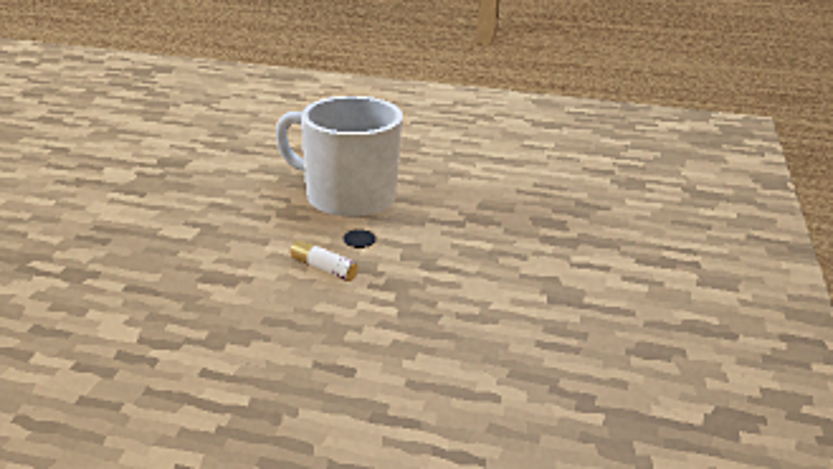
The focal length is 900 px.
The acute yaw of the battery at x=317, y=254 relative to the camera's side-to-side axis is 34°.
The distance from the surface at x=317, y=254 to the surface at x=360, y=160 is 3.5 inches.
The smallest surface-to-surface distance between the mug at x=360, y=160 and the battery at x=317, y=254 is 2.4 inches.
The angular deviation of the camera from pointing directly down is 60°.
